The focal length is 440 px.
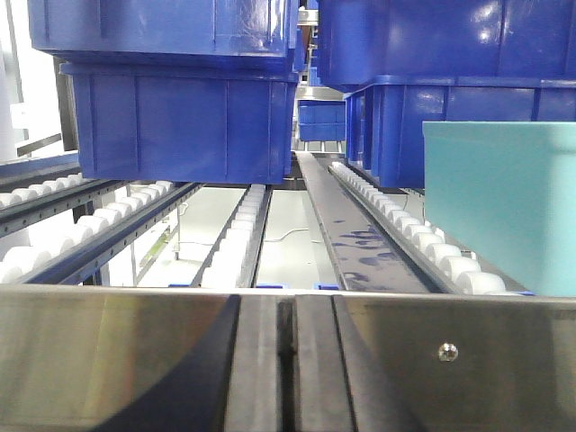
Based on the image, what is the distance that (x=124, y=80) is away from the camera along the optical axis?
2.175 feet

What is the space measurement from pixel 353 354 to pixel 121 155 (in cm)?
66.6

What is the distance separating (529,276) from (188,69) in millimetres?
508

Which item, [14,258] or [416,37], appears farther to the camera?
[416,37]

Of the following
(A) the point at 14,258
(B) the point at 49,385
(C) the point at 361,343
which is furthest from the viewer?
(A) the point at 14,258

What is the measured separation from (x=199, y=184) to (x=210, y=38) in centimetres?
26.3

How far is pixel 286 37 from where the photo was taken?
57.1 centimetres

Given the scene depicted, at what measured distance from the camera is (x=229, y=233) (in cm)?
44.3

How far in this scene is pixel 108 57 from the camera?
0.60 metres

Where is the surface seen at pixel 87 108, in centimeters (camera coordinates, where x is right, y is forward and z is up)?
(-28.5, 67.2, 13.2)

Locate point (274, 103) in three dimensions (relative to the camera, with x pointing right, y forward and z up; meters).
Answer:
(-0.004, 0.669, 0.139)

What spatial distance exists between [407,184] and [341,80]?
0.23 metres

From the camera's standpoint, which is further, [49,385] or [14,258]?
[14,258]

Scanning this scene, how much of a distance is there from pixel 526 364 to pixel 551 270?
0.07 metres

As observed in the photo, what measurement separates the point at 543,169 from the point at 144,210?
44.0 centimetres

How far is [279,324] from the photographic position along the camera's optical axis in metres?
0.10

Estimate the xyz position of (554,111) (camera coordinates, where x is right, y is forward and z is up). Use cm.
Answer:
(39.7, 64.1, 12.2)

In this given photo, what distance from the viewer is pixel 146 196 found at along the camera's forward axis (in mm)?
581

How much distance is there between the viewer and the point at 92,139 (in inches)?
26.95

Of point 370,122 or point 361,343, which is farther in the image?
point 370,122

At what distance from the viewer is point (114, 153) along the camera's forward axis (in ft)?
2.28

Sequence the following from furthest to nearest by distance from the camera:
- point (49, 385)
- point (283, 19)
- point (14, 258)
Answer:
point (283, 19) → point (14, 258) → point (49, 385)

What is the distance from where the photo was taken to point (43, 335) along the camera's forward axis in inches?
8.00
